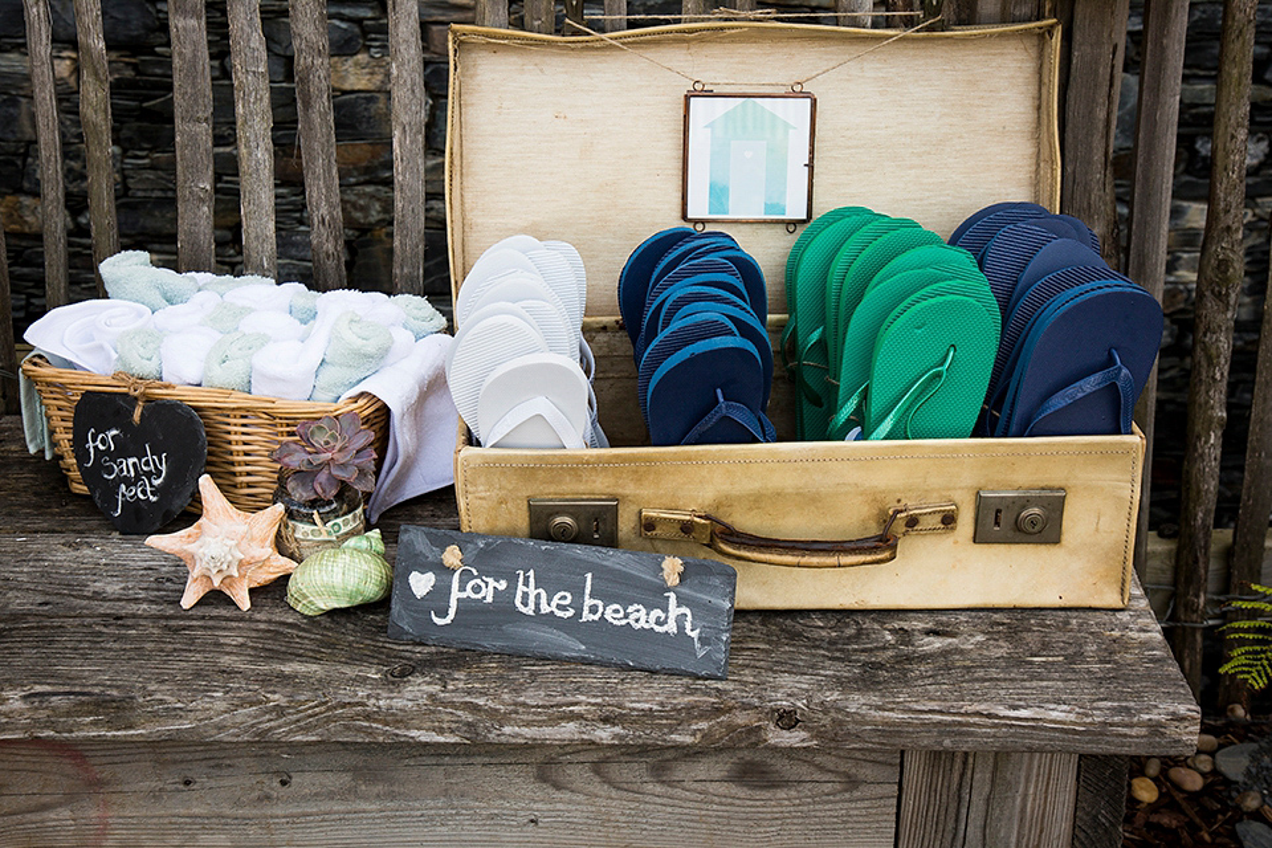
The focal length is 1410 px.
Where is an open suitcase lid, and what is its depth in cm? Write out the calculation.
Pixel: (632, 133)
Edges: (447, 149), (1051, 111)
Apparent size = √((1051 − 447)² + (149 − 111)²) = 605 px
Real size ≈ 62.5 cm
Distance from the camera = focal length × real size ÷ apparent size = 1410 × 62.5 ÷ 605 = 145.7 cm
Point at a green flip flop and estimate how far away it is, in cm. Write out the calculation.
Pixel: (815, 323)
Edges: (802, 437), (831, 223)
Apparent size = √((831 − 802)² + (437 − 223)²) = 216 px
Real size ≈ 20.5 cm
Distance from the camera = focal length × real size ÷ apparent size = 1410 × 20.5 ÷ 216 = 133.8 cm
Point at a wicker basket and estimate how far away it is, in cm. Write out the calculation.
Pixel: (221, 423)
Edges: (44, 407), (383, 449)
Apparent size = √((383 − 44)² + (449 − 407)²) = 342 px
Real size ≈ 29.9 cm
Distance from the camera = focal length × real size ÷ apparent size = 1410 × 29.9 ÷ 342 = 123.3 cm
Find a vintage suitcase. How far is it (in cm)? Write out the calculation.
Pixel: (871, 155)
Edges: (478, 28), (1040, 606)
Apparent size = √((1040 − 478)² + (606 − 28)²) = 806 px
Real size ≈ 82.2 cm
Distance from the camera = focal length × real size ÷ apparent size = 1410 × 82.2 ÷ 806 = 143.8 cm
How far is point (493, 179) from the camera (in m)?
1.457
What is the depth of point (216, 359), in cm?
122.1
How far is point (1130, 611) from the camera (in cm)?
112.9
